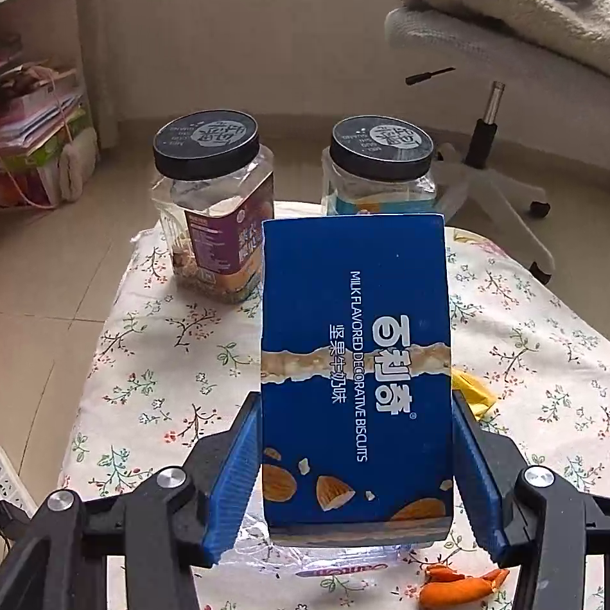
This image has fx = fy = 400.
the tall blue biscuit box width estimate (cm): 5.2
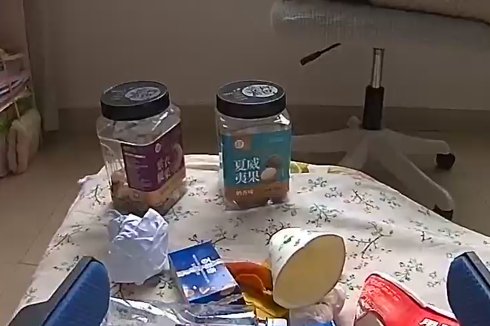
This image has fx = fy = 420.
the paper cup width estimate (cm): 6.8
